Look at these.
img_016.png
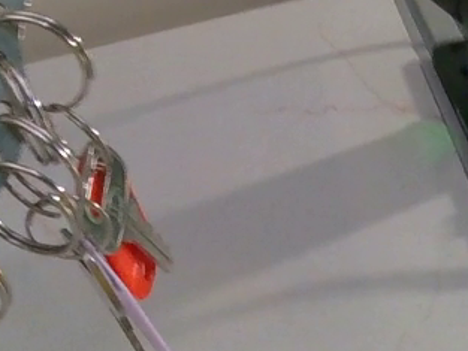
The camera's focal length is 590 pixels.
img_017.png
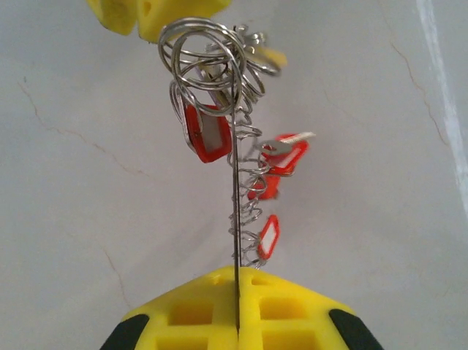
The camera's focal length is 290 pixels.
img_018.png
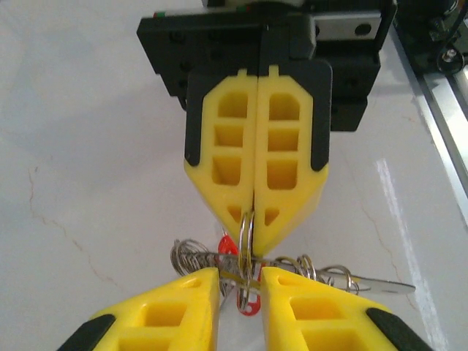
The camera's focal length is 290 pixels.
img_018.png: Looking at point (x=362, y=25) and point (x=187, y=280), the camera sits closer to point (x=187, y=280).
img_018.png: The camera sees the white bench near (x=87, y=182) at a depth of 352 millimetres.
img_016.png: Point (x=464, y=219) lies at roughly 336 millimetres from the camera.
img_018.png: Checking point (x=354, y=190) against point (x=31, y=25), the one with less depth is point (x=354, y=190).
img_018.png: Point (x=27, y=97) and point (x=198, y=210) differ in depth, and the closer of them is point (x=198, y=210).
